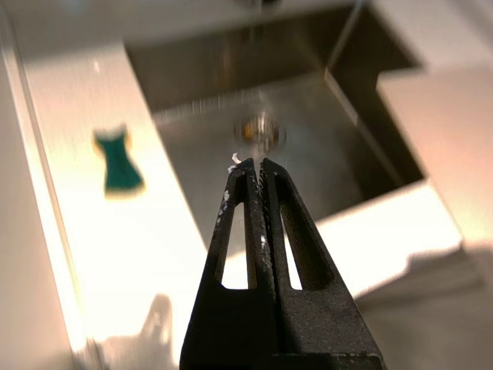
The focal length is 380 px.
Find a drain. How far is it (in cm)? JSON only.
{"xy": [259, 132], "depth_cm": 82.0}
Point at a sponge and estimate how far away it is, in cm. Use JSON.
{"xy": [123, 180], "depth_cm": 49.4}
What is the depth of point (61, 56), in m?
0.568
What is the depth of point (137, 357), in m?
0.404
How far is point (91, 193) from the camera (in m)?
0.478
